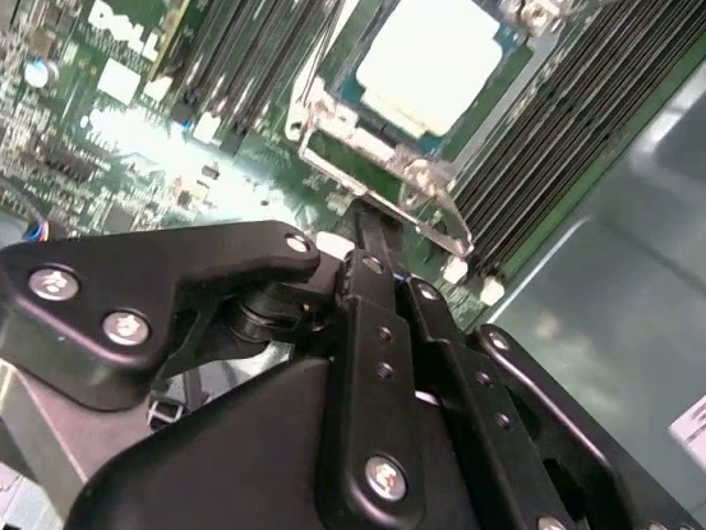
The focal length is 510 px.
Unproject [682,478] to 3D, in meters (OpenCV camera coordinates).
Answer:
(0.087, 0.056, 0.136)

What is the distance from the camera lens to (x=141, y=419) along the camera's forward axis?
6.8 cm

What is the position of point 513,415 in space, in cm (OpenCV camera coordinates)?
(2.8, 2.7, 9.0)

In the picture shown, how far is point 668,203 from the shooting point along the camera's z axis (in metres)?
0.184

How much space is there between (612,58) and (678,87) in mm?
35

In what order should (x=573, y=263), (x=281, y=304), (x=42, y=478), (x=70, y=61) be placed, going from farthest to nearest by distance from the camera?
(x=573, y=263), (x=70, y=61), (x=281, y=304), (x=42, y=478)

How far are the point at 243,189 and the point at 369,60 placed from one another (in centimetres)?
7.3

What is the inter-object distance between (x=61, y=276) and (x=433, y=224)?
17.4 cm

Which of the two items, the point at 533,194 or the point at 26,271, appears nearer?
the point at 26,271

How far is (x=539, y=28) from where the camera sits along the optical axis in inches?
7.33

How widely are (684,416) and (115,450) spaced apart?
148 millimetres

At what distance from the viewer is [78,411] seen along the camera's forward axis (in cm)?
6.4

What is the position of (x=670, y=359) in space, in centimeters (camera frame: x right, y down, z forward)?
(9.6, 2.8, 15.5)

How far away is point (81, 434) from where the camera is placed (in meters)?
0.062

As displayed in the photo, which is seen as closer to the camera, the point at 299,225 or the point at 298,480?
the point at 298,480

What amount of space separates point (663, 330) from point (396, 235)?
0.090 metres

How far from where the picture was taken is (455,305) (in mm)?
244

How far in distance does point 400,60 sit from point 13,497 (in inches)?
8.18

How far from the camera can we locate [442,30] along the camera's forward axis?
0.182 meters

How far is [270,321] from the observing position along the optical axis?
111mm

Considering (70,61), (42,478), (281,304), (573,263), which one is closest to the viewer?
(42,478)

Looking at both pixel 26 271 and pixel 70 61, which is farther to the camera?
pixel 70 61

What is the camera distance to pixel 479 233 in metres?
0.224
